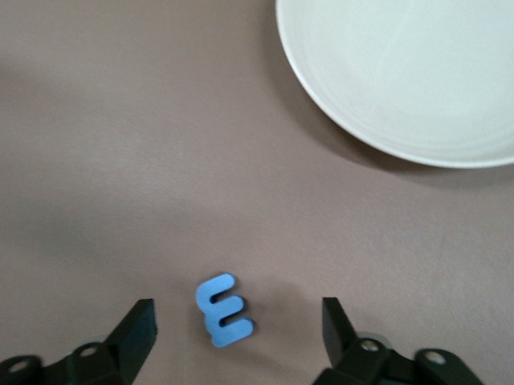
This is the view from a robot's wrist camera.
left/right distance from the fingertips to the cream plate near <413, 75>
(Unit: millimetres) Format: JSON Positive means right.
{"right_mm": 111}

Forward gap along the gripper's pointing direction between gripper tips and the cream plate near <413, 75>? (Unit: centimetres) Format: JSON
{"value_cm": 5}

